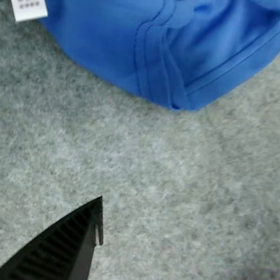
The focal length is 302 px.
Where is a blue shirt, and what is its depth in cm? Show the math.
Pixel: (172, 40)
Endpoints: (67, 55), (276, 55)
Span in pixels = 276 - 67 = 209 px
True span ≈ 12.6 cm
Depth = focal length × true span / span in pixels = 302 × 12.6 / 209 = 18.2 cm
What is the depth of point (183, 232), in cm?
18.1
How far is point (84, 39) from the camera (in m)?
0.158
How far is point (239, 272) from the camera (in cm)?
18.8
